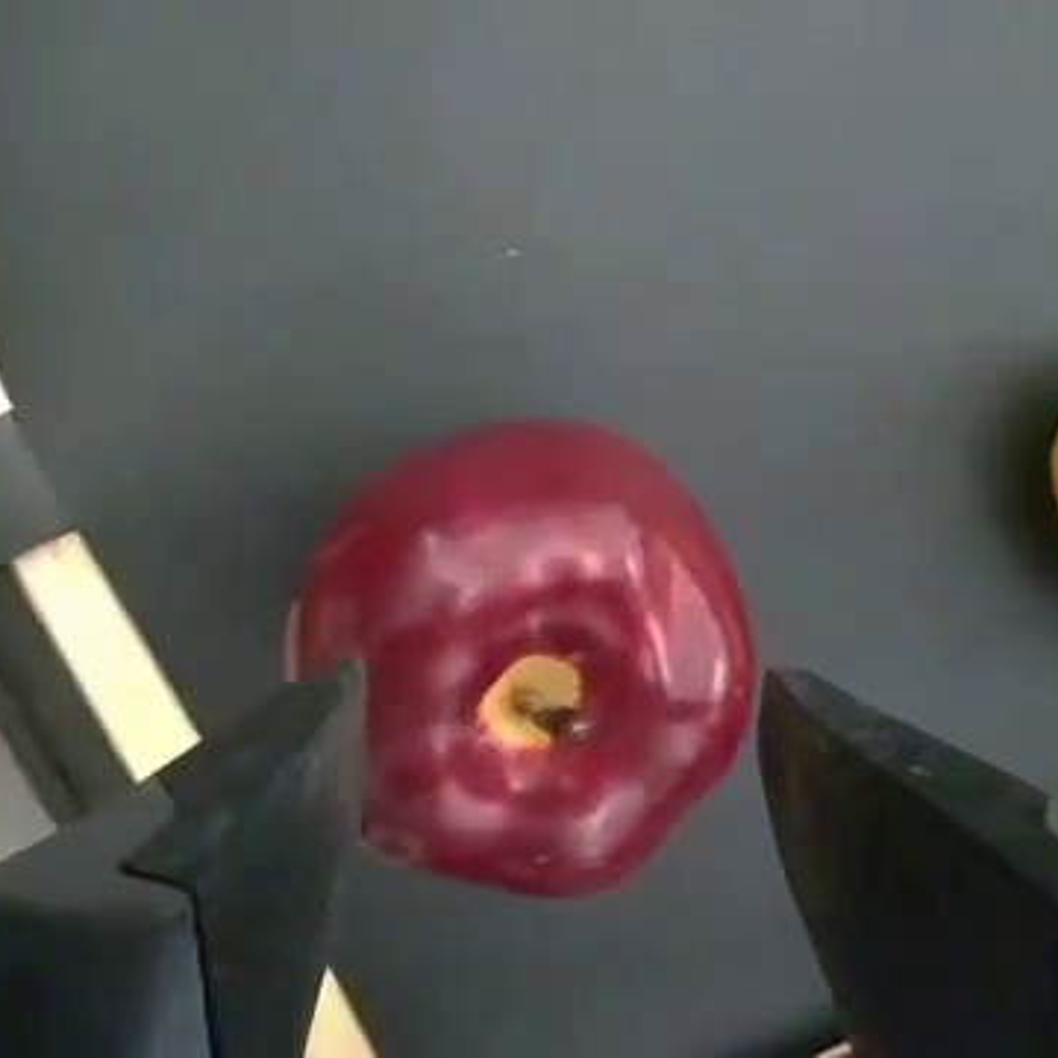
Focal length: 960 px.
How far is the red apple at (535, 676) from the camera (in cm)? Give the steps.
Real size ≈ 6.3 cm
Opposite edges: (432, 447), (624, 873)
Size in pixels = √((624 − 432)² + (873 − 447)²) = 467 px
Distance = focal length × real size / size in pixels = 960 × 6.3 / 467 = 13.0 cm
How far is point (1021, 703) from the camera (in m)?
0.209
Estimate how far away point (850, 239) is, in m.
0.190
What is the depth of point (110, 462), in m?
0.187
